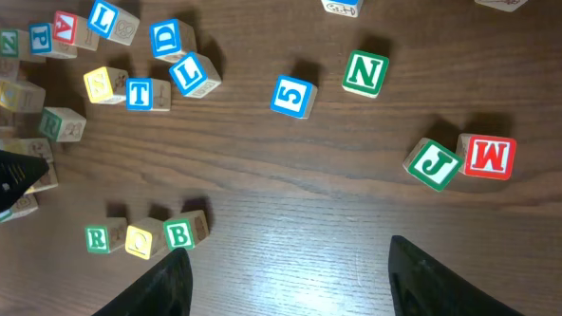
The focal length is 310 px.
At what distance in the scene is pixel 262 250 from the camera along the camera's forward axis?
1.028ft

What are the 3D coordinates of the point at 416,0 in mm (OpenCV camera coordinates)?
(111, -130, 250)

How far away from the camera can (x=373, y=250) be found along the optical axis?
0.283m

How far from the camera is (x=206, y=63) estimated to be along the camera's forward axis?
0.950 feet

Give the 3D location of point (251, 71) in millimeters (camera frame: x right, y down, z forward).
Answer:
(-29, -83, 295)

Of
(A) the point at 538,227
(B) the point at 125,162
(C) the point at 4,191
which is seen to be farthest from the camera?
(B) the point at 125,162

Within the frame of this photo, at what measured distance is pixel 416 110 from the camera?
259 millimetres

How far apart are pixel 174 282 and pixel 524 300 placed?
0.985 feet

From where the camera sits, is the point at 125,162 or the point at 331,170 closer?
the point at 331,170

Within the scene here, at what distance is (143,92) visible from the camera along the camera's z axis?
0.294 m

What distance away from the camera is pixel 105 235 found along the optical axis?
0.327 m

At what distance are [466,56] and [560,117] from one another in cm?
8.3

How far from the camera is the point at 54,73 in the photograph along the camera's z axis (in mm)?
360

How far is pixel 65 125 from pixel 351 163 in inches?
12.08

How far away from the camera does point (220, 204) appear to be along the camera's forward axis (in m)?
0.320

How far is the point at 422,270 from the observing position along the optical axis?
7.3 centimetres

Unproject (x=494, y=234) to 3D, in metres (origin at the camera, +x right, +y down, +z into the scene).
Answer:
(0.177, 0.064, 0.255)

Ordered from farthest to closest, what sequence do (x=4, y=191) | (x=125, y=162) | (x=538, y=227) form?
(x=125, y=162) > (x=4, y=191) > (x=538, y=227)

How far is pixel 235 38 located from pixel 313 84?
0.316 feet

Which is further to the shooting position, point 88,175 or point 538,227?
point 88,175

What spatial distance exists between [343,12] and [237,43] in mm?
102

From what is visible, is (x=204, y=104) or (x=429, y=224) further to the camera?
(x=204, y=104)

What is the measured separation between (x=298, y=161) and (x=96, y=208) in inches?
10.02
